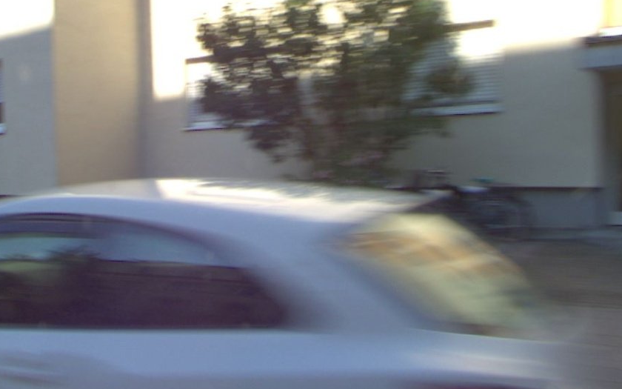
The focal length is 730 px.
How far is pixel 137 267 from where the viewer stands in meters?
2.60

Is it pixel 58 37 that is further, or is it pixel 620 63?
pixel 58 37

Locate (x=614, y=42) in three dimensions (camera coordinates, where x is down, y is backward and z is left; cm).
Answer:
(-187, -1008, -379)

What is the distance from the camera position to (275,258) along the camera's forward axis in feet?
6.99

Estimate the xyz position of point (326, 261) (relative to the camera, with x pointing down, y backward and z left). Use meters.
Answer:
(0.18, -2.11, -0.04)

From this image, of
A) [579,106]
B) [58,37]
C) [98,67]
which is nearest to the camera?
[579,106]

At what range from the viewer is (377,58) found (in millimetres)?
10066

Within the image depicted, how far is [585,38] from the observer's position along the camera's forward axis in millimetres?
11252

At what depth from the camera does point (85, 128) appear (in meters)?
13.3

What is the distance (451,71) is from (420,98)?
2.10 metres

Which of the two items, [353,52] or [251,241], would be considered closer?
[251,241]

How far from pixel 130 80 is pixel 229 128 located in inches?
147

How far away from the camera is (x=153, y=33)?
47.9 feet

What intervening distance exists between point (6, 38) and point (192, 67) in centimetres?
368

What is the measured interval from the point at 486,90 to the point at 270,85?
3.89 meters

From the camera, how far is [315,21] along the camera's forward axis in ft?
31.9

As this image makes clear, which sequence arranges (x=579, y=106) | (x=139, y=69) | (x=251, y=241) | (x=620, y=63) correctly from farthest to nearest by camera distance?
(x=139, y=69), (x=579, y=106), (x=620, y=63), (x=251, y=241)

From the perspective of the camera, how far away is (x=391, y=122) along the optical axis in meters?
10.3

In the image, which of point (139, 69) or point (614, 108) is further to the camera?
point (139, 69)

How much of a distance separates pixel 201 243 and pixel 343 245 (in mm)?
433

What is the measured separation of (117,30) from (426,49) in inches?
266

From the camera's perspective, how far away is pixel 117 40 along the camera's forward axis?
1405 cm

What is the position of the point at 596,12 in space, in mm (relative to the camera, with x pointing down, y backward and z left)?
(-2478, -11191, -3975)
